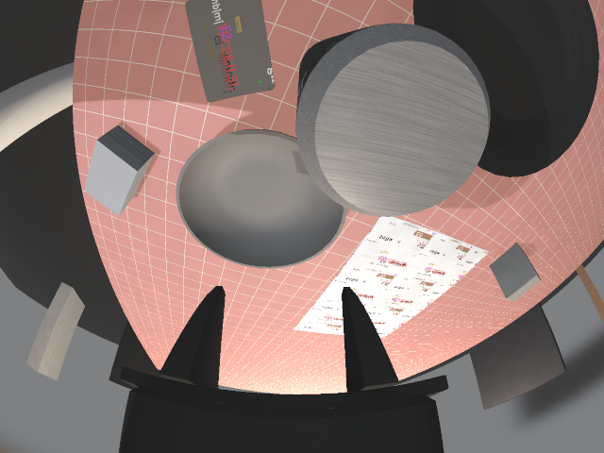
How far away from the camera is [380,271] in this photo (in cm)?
30.2

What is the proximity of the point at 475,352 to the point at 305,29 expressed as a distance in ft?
7.128

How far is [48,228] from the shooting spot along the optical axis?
1.148 meters

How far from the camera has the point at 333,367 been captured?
2.089 ft

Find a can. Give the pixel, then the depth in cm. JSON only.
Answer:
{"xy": [390, 118], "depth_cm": 4.5}

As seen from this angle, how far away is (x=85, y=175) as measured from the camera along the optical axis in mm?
193

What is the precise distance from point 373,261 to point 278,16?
10.71 inches

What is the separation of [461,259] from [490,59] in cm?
26.2

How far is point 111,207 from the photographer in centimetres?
18.5

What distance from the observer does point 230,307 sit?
36.8cm

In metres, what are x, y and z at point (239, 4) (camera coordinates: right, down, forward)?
(-0.042, -0.150, 0.110)

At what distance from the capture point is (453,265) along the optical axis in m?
0.301

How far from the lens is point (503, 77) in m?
0.127

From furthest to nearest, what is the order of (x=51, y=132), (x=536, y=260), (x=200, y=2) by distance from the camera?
(x=51, y=132) → (x=536, y=260) → (x=200, y=2)

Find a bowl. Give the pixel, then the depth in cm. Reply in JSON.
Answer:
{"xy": [256, 201], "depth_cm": 22.1}

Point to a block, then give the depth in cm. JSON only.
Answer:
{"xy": [117, 169], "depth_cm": 15.9}

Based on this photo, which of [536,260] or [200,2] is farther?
[536,260]

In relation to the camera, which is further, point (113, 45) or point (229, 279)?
point (229, 279)

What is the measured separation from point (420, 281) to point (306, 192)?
23.4 cm

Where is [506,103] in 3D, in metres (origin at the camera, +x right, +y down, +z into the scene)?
(0.185, -0.111, 0.142)

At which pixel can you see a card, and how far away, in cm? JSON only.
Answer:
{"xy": [230, 47], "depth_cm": 13.2}
